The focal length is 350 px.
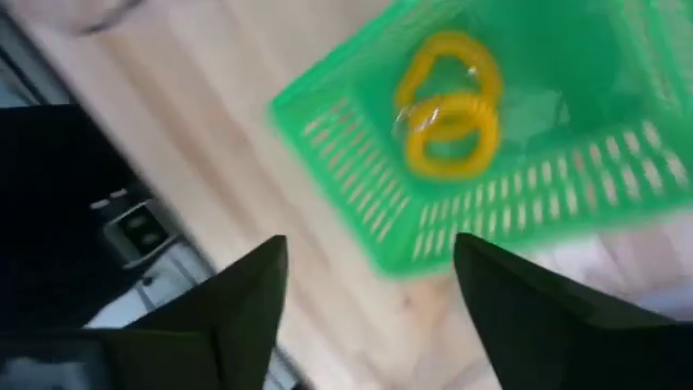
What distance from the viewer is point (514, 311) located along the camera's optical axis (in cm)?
7.7

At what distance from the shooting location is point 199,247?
0.35m

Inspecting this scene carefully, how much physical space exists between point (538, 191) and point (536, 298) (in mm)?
116

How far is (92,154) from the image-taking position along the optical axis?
1.074 feet

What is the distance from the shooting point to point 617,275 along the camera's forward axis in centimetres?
19.9

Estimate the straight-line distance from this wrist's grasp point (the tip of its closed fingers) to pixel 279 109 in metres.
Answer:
0.09

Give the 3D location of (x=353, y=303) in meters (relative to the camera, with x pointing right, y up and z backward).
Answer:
(0.007, -0.093, -0.301)

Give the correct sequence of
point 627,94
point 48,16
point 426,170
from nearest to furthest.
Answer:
point 627,94 → point 426,170 → point 48,16

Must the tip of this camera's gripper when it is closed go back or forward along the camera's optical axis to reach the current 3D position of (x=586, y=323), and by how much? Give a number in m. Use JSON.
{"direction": "back", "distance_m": 0.051}

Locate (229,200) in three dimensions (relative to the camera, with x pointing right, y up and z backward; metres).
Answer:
(-0.097, -0.006, -0.296)

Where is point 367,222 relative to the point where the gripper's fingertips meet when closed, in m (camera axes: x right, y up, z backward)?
(0.001, 0.004, -0.077)

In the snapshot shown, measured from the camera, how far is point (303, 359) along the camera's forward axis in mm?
380

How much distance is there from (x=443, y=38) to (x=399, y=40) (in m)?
0.03

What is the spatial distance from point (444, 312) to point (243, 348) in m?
0.23

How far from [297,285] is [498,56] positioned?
0.24 metres

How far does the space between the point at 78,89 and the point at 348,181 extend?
27.2 centimetres

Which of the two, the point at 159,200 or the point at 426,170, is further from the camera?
the point at 159,200

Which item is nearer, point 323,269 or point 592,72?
point 592,72

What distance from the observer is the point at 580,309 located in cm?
6.2

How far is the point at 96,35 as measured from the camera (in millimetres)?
262

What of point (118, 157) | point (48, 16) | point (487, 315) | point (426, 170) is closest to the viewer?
point (487, 315)

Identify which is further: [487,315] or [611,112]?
[611,112]

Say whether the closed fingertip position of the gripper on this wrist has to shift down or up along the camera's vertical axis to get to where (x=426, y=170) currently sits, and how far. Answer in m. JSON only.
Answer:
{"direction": "up", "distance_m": 0.032}

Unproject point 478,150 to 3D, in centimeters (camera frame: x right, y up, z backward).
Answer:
(6.9, 2.3, -18.3)

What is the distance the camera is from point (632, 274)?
195 millimetres

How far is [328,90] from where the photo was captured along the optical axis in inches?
7.00

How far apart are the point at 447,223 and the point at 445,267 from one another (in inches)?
1.16
